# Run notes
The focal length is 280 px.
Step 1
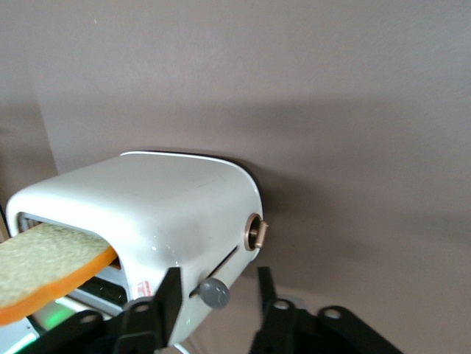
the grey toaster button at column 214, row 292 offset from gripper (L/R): 0.8 cm to the left.
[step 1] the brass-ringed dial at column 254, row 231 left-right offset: 2.6 cm to the right.
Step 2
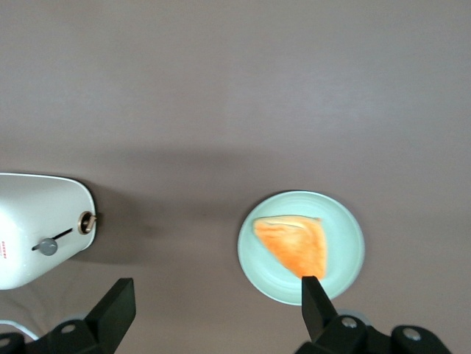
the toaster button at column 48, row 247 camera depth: 37.5 cm.
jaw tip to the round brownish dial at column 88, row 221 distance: 40.3 cm.
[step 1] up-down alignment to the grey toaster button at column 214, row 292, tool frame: 3.8 cm down.
